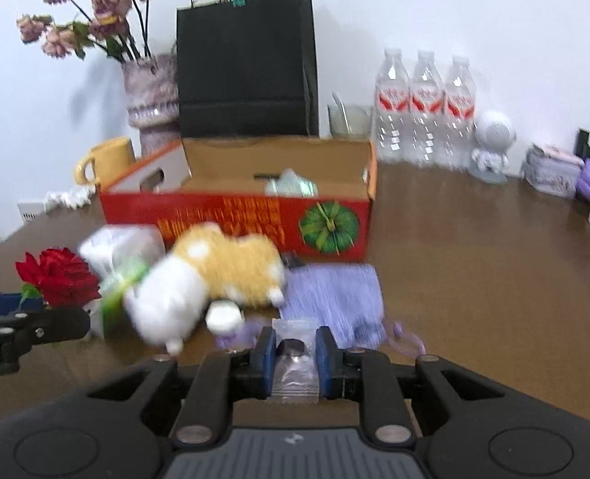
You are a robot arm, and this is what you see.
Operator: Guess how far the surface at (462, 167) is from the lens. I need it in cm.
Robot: 60.4 cm
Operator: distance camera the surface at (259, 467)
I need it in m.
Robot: 0.046 m
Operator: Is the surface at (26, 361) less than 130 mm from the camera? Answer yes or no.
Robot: no
